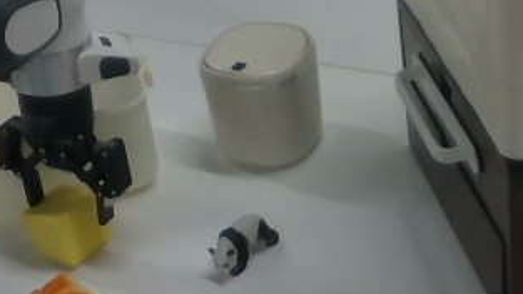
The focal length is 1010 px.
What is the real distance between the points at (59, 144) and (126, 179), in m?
0.080
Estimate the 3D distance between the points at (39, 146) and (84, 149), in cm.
5.2
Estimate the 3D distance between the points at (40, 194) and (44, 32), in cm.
27.8
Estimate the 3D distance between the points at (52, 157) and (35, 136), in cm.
5.0
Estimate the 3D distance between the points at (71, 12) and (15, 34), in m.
0.095
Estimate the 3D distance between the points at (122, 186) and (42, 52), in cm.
17.7
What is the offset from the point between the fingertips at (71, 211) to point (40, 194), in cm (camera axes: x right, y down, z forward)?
-3.8, -1.7, 1.7
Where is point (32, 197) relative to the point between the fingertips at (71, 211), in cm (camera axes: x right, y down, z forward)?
-4.4, -1.5, 0.2
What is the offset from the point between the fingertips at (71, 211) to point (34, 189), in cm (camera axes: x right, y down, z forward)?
-4.2, -2.4, 0.2
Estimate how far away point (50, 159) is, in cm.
109.4
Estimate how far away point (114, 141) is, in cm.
107.0
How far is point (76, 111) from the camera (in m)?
1.044
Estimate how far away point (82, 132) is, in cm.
106.1
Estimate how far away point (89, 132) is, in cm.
107.1
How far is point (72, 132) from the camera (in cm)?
105.1
